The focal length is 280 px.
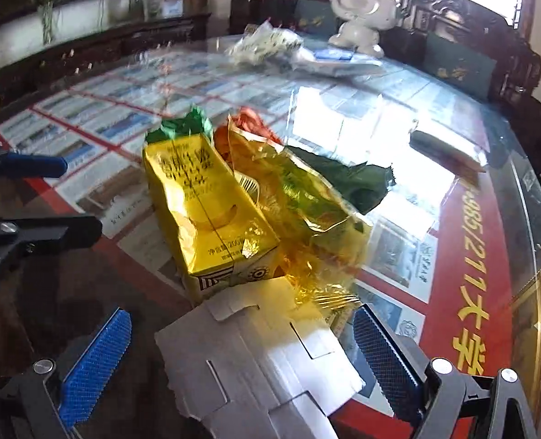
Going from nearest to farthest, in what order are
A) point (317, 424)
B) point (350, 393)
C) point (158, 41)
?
point (317, 424), point (350, 393), point (158, 41)

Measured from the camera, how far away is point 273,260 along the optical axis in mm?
135

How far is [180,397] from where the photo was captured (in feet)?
0.338

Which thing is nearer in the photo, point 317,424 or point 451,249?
point 317,424

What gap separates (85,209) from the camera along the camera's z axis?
18.7 centimetres

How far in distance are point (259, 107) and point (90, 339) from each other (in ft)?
1.097

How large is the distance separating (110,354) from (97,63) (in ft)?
5.203

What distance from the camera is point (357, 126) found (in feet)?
1.129

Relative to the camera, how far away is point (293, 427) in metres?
0.087

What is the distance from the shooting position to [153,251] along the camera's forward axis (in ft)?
0.555

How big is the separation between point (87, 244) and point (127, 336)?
0.050 metres

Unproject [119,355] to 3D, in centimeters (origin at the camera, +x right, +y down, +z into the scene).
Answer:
(-5.8, 5.4, 8.9)

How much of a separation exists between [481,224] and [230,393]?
288mm

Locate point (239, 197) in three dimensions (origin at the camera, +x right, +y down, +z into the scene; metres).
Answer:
(-0.017, -0.012, 0.152)

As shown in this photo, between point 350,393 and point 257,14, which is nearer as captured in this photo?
point 350,393

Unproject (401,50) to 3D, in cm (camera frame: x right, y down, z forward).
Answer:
(76.3, -94.6, 124.2)

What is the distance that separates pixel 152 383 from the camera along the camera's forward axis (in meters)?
0.112

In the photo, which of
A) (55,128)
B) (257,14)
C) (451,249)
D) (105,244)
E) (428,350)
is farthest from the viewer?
(257,14)

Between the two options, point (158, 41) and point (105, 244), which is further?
point (158, 41)

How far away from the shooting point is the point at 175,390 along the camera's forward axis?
0.106 m

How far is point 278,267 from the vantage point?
141 millimetres

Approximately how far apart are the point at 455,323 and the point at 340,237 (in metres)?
0.120

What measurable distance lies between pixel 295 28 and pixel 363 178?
86.01 inches
